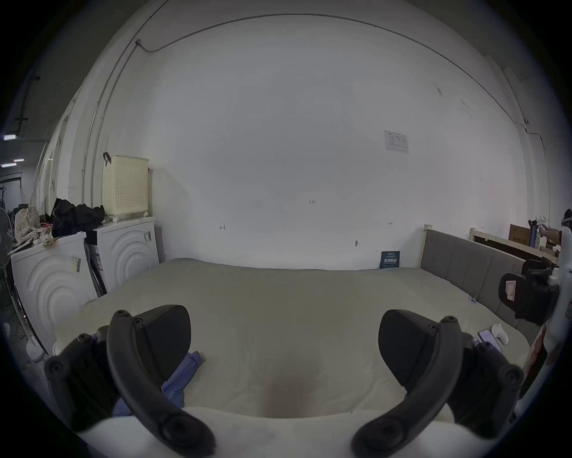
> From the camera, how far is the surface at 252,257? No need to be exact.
1.20 meters.
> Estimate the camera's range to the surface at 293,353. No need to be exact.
0.43 meters.
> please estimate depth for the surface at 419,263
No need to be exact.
1.07 meters.
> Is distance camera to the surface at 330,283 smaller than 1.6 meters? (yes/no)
Yes.
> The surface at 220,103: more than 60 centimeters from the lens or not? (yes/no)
Yes.
